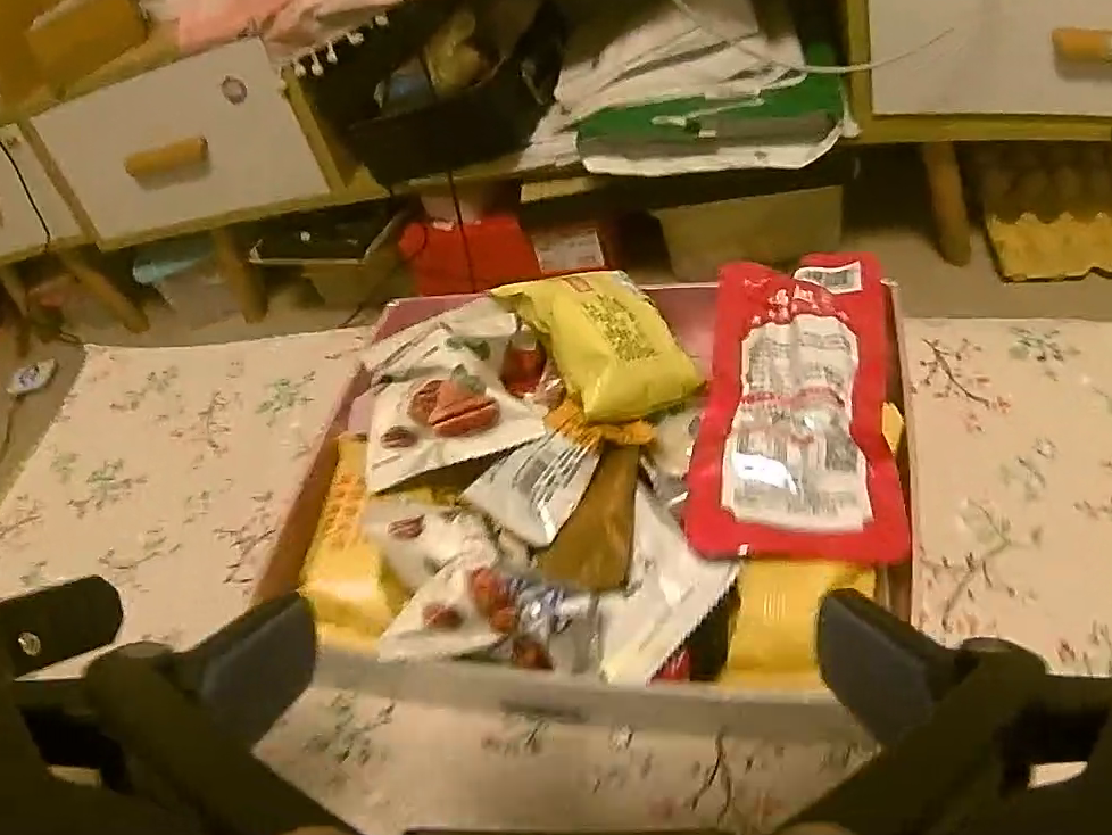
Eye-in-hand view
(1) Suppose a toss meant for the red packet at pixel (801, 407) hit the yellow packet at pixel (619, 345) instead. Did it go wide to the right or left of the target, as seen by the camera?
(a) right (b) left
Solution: (b) left
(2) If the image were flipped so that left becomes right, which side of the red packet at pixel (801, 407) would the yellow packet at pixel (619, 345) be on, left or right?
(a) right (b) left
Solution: (a) right
